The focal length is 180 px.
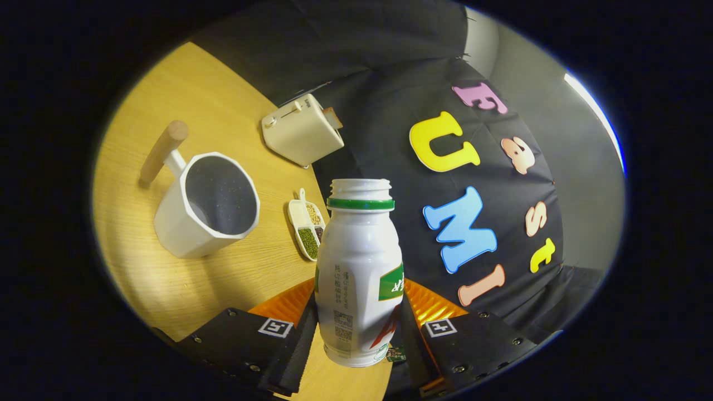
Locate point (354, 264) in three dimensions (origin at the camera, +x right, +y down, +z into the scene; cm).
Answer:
(-0.3, 3.3, 8.8)

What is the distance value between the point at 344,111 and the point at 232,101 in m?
0.54

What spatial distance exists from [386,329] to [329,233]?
0.09 meters

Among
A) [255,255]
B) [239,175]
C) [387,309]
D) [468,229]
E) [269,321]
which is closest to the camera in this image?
[269,321]

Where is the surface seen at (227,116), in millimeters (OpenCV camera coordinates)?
(-291, -229, 271)

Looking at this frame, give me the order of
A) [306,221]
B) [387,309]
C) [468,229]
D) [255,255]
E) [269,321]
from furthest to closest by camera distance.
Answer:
[468,229]
[306,221]
[255,255]
[387,309]
[269,321]

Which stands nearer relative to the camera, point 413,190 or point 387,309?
point 387,309

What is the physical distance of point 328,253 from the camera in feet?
0.31

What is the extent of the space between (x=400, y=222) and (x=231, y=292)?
0.59 m

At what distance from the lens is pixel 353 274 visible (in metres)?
0.09

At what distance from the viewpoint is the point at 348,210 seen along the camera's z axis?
0.09 m

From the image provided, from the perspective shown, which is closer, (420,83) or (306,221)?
(306,221)

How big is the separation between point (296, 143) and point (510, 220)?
2.765 ft

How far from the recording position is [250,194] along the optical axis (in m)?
0.14

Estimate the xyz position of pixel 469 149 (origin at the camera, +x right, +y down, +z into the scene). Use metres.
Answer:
(0.452, -0.277, 0.625)

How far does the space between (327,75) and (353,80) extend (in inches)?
5.78

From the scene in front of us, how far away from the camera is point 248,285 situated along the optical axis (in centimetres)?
19.2

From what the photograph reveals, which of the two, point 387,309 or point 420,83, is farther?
point 420,83

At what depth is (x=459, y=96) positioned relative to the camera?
2.090 feet

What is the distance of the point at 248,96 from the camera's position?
394 millimetres

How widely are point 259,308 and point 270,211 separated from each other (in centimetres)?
29.4

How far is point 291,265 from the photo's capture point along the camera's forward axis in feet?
1.03

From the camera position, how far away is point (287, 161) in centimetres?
51.5
